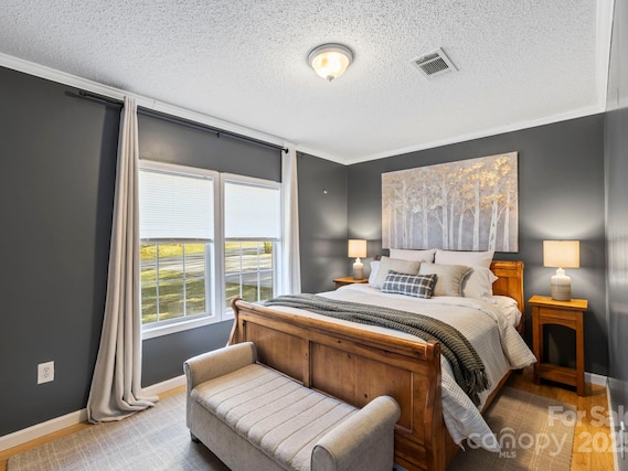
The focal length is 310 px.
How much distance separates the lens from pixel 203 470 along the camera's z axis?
1.81m

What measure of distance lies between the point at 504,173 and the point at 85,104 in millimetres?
3967

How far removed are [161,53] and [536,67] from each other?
263cm

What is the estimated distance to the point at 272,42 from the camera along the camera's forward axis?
1.94m

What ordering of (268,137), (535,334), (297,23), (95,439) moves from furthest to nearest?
(268,137) > (535,334) > (95,439) > (297,23)

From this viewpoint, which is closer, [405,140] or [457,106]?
[457,106]

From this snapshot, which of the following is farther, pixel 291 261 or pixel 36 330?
pixel 291 261

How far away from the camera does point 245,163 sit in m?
3.49

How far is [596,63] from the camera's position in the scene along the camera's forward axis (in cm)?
220

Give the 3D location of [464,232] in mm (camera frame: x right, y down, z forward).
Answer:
(1731, -39, 3621)

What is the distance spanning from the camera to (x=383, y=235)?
434 cm

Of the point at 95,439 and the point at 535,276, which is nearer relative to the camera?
the point at 95,439

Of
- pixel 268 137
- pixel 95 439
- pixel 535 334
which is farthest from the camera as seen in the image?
pixel 268 137

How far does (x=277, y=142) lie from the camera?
149 inches

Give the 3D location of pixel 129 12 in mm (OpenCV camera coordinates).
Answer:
(-1010, -1221, 1688)

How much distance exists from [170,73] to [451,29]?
6.35 feet

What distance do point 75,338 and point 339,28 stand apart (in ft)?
9.25

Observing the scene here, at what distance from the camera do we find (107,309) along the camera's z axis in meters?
2.39

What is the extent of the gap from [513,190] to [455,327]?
2.02 m

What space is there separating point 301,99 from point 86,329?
256 centimetres

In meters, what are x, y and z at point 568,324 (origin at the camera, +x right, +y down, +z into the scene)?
(2.20, 0.77, 2.73)

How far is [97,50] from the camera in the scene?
2012 millimetres

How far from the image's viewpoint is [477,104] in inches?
113
